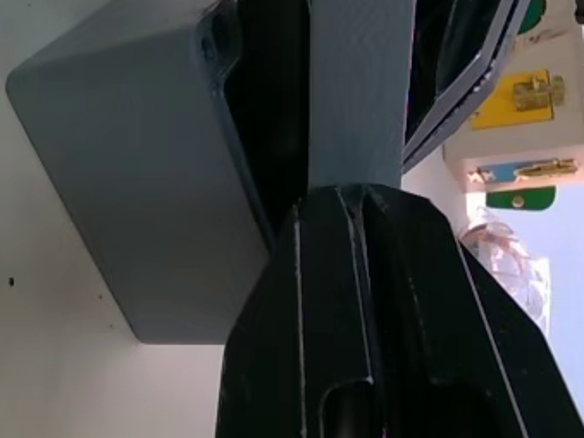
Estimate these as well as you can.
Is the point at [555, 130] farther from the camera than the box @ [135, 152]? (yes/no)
Yes
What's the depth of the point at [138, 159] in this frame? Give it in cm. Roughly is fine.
11 centimetres
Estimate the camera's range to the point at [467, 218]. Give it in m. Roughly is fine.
0.63 metres
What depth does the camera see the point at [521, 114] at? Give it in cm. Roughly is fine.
54 centimetres
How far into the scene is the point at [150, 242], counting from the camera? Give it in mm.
125 millimetres
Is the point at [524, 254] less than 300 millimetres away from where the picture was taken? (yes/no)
No
